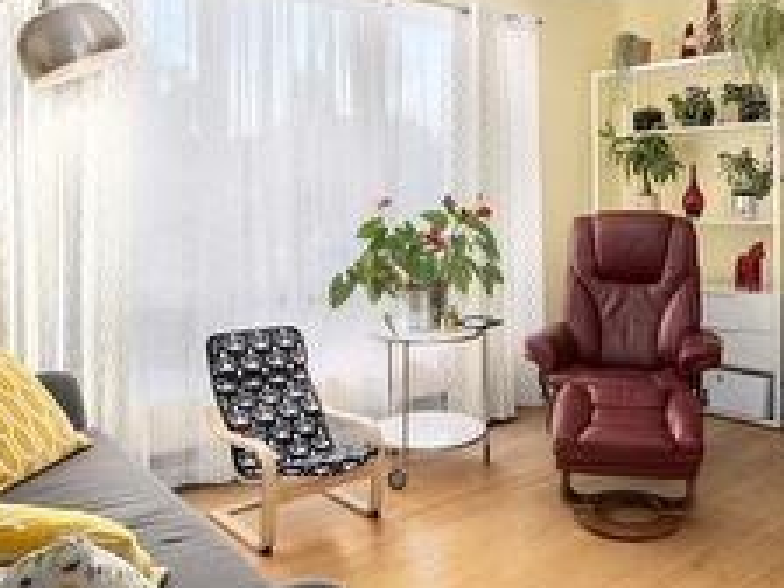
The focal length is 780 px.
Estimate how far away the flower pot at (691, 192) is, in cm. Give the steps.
Endpoints: (693, 165), (693, 219)
True span ≈ 29.8 cm
Span in pixels = 219 - 165 = 54 px
Depth = focal length · true span / span in pixels = 780 · 29.8 / 54 = 430.4 cm
